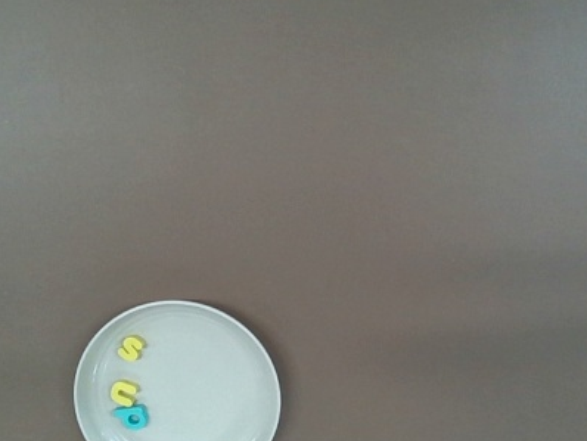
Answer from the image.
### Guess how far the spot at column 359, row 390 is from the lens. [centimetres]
The spot at column 359, row 390 sits about 56 cm away.

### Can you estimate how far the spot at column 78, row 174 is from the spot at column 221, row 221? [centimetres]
~14 cm

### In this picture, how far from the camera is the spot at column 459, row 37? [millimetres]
I'd say 526 mm.

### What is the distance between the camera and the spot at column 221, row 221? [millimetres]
About 539 mm from the camera.

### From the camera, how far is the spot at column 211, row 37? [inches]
Roughly 21 in from the viewpoint.

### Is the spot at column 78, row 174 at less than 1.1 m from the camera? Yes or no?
Yes

